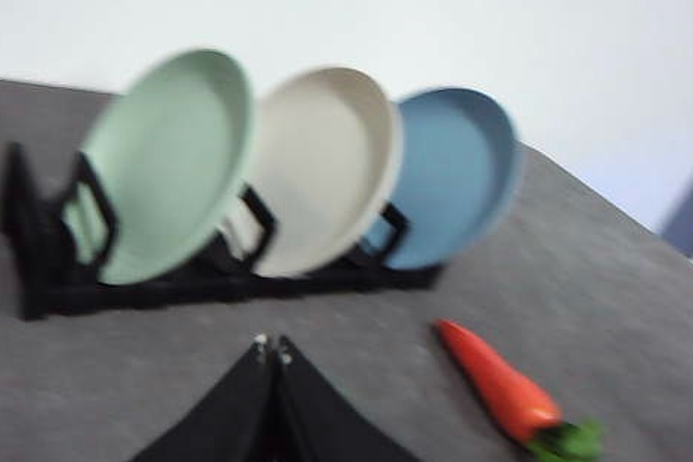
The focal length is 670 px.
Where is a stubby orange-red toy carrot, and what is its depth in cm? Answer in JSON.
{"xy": [522, 408], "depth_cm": 50.1}
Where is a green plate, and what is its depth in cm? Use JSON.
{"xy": [167, 148], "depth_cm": 55.6}
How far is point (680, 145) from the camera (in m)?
1.408
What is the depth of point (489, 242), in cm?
77.5
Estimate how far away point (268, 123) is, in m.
0.630
